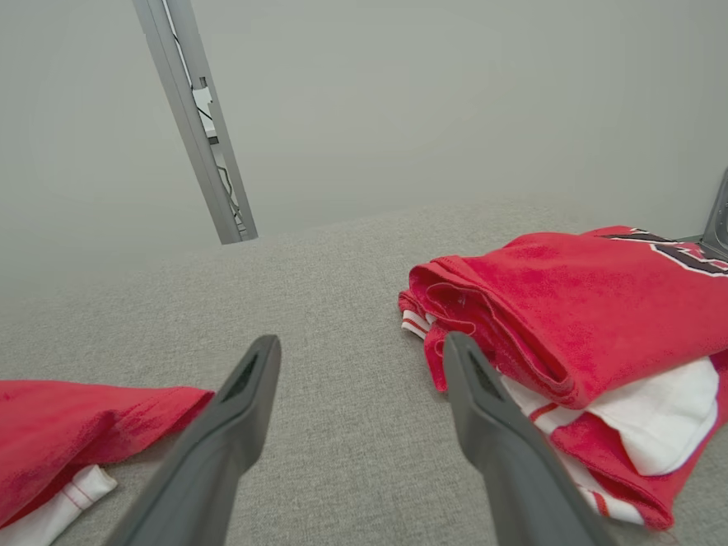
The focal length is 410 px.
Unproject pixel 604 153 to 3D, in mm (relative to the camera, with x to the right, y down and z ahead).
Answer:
(449, -222, 786)

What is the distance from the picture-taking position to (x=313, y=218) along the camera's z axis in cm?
75.4

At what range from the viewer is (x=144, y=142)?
0.636m

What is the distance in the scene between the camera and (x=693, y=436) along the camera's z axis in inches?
6.32

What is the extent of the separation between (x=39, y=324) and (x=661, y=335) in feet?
1.390

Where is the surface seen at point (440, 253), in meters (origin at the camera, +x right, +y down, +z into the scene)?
(0.064, -0.016, 0.348)

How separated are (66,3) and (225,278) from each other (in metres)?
0.489

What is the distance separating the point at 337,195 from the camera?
29.18 inches

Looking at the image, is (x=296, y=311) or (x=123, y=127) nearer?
(x=296, y=311)

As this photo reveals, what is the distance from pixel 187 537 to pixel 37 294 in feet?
1.409

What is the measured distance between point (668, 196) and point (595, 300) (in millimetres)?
840

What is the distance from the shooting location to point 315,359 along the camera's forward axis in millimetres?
242

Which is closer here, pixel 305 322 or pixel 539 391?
pixel 539 391

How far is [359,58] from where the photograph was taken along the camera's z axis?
643mm

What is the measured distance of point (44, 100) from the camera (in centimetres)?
58.4

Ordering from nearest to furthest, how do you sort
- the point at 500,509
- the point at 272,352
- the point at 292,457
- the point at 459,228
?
the point at 500,509, the point at 272,352, the point at 292,457, the point at 459,228

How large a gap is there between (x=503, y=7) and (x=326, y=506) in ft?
2.379

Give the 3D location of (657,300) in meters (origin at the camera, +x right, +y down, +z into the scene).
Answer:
(0.147, 0.014, 0.203)

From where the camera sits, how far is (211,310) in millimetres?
302

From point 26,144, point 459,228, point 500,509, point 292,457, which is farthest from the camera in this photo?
point 26,144

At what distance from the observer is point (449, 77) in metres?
0.678

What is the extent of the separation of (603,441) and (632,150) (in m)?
0.801

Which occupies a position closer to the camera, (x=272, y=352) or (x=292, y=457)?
(x=272, y=352)
